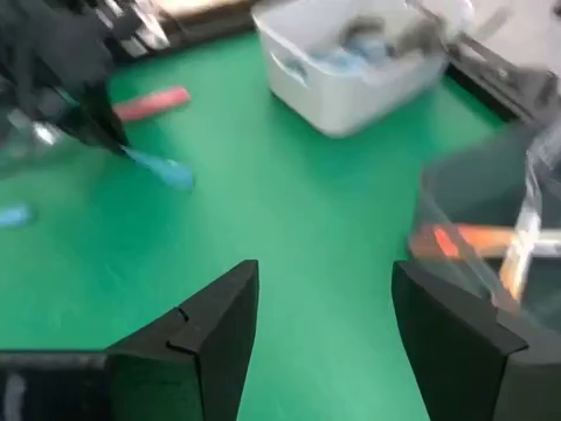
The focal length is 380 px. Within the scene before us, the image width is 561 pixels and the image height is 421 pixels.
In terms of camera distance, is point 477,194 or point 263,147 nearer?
point 477,194

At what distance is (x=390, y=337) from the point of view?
0.267 m

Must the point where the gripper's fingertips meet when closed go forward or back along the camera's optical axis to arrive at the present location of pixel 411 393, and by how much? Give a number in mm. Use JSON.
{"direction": "forward", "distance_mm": 136}

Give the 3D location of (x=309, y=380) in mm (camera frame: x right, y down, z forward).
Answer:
(19, 114, 254)

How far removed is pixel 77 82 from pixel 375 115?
0.274 m

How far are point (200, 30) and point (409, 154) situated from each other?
1.079ft

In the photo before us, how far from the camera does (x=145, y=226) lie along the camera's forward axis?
0.339 m

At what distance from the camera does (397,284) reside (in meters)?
0.099

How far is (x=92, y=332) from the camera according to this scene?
28.4 centimetres

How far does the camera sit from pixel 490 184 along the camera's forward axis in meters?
0.305

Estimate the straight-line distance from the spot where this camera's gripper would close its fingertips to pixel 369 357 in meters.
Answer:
0.179

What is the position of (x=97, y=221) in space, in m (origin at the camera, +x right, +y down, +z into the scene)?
(-0.164, 0.010, 0.346)

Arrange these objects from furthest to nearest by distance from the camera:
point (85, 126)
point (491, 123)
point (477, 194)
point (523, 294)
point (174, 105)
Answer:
point (174, 105) > point (491, 123) > point (85, 126) > point (477, 194) > point (523, 294)

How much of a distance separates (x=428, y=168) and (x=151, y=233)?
23.2 cm

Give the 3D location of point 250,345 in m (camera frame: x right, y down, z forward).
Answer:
(-0.007, 0.034, 0.096)

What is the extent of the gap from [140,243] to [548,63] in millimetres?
2189

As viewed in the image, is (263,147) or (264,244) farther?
(263,147)

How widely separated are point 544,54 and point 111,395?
2.396 metres

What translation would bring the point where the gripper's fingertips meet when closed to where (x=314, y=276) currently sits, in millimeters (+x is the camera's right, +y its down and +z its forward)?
(13, 33, 191)

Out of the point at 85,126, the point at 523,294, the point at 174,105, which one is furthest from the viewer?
the point at 174,105

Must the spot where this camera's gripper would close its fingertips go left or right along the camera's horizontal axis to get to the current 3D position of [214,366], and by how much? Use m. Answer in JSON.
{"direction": "left", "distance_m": 0.026}

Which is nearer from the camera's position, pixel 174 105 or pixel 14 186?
pixel 14 186

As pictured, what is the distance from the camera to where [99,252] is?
326mm

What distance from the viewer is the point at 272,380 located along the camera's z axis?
25.5cm

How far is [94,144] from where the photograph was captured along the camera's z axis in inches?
14.71

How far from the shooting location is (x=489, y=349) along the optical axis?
0.197 ft

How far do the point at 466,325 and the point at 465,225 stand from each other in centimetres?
27.3
